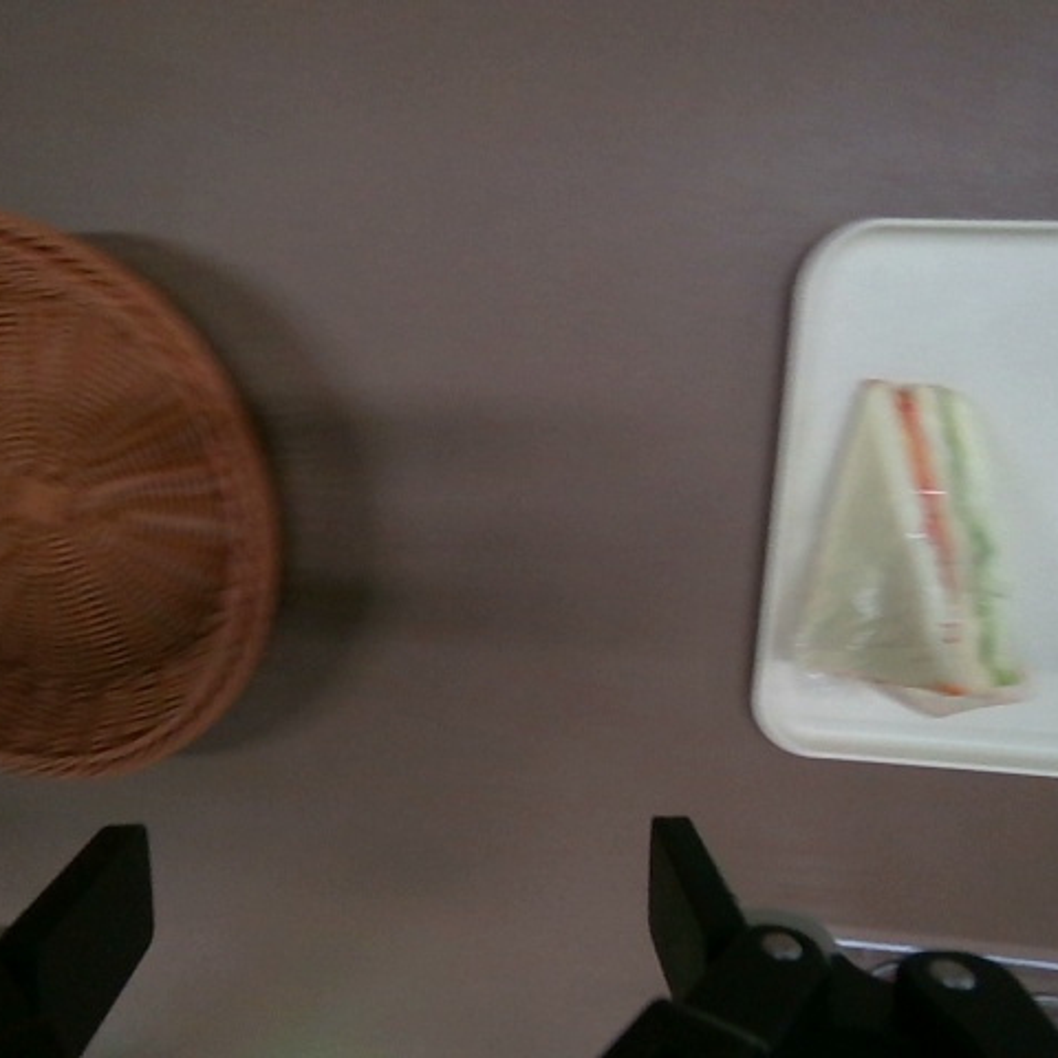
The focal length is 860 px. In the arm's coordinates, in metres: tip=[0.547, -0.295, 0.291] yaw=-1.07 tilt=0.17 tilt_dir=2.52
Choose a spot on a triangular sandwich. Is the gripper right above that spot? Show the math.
Triangular sandwich: at (909, 554)
Spot straight below the gripper: (580, 508)
Gap right in the picture ≈ 0.163 m
Gap up in the picture ≈ -0.019 m
Picture right, in the arm's axes = (cos(yaw), sin(yaw)) = (cos(-1.07), sin(-1.07)) = (0.480, -0.877)
Picture up, in the arm's axes = (-sin(yaw), cos(yaw)) = (0.877, 0.480)
Move = gap right × picture right + gap up × picture up = 0.163 × (0.480, -0.877) + (-0.019) × (0.877, 0.480) = (0.062, -0.152) m
Goal = tip + move = (0.547, -0.295) + (0.062, -0.152) = (0.609, -0.447) m
Length of the move = √(0.062² + (-0.152)²) = 0.164 m
Lined up (within 0.02 m)? 0.164 ≥ 0.02, so no
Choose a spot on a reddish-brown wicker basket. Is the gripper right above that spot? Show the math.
Reddish-brown wicker basket: at (18, 486)
Spot straight below the gripper: (580, 508)
Gap right in the picture ≈ -0.307 m
Gap up in the picture ≈ 0.011 m
Picture right, in the arm's axes = (cos(yaw), sin(yaw)) = (cos(-1.07), sin(-1.07)) = (0.480, -0.877)
Picture up, in the arm's axes = (-sin(yaw), cos(yaw)) = (0.877, 0.480)
Move = gap right × picture right + gap up × picture up = -0.307 × (0.480, -0.877) + 0.011 × (0.877, 0.480) = (-0.138, 0.275) m
Goal = tip + move = (0.547, -0.295) + (-0.138, 0.275) = (0.409, -0.020) m
Length of the move = √((-0.138)² + 0.275²) = 0.308 m
Lined up (within 0.02 m)? 0.308 ≥ 0.02, so no
